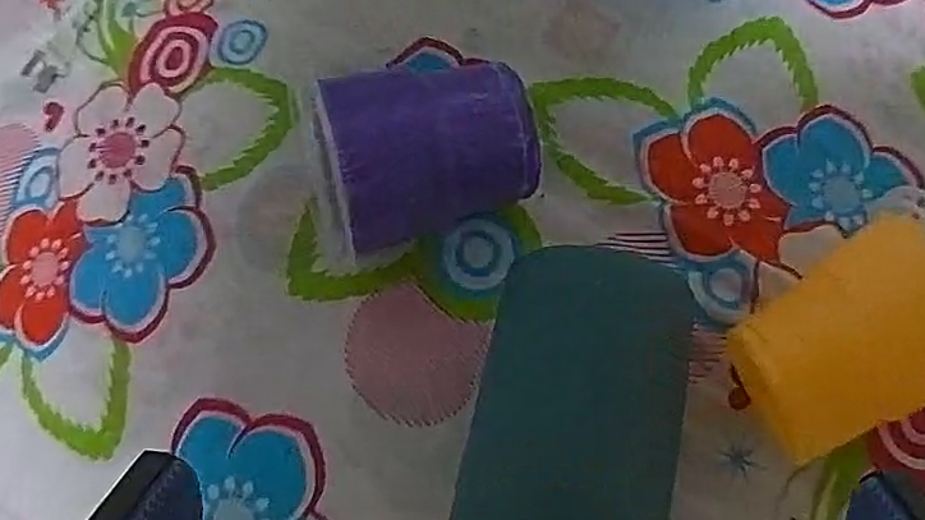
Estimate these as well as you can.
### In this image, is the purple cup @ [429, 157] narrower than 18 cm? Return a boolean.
True

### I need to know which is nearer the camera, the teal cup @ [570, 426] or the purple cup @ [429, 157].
teal cup

